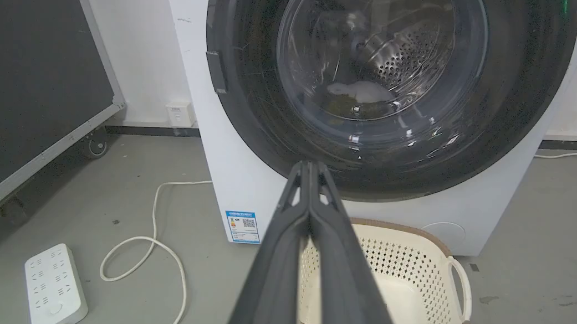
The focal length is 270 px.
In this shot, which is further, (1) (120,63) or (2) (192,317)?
(1) (120,63)

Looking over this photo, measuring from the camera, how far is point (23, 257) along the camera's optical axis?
753 mm

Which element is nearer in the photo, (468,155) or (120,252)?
(468,155)

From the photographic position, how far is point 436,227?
56.6 cm

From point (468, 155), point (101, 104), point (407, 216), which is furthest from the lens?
point (101, 104)

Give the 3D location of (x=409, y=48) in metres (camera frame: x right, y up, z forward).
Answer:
(0.189, 0.178, 0.400)

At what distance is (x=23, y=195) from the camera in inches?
38.47

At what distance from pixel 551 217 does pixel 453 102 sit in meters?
0.634

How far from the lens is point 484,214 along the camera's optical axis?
0.524m

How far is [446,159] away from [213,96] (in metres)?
0.402

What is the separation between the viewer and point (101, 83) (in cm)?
105.1

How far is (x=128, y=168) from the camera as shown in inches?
41.69

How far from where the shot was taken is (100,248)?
2.490ft

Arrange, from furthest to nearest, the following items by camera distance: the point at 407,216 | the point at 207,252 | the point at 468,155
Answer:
the point at 207,252
the point at 407,216
the point at 468,155

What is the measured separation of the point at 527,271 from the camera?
590 millimetres

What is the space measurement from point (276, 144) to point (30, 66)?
2.705 ft

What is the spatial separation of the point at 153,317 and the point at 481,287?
72.6 centimetres

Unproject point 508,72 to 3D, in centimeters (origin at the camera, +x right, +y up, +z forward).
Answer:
(30.4, 12.4, 33.7)

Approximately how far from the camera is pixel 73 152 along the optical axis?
112.8cm

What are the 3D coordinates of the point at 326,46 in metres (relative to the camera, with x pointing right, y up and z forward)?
(0.060, 0.184, 0.420)

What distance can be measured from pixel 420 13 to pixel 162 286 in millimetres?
755

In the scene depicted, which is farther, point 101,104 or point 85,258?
point 101,104

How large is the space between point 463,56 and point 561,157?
951 millimetres
